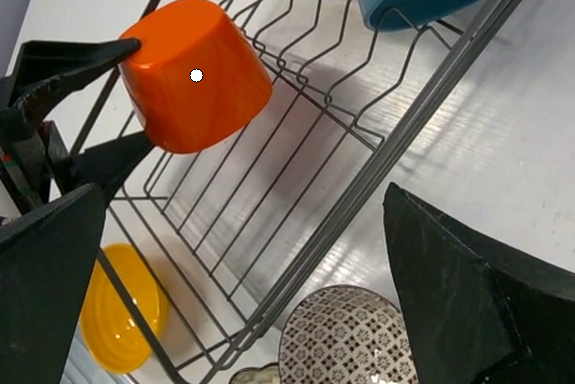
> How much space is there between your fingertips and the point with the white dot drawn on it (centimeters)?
about 20.8 centimeters
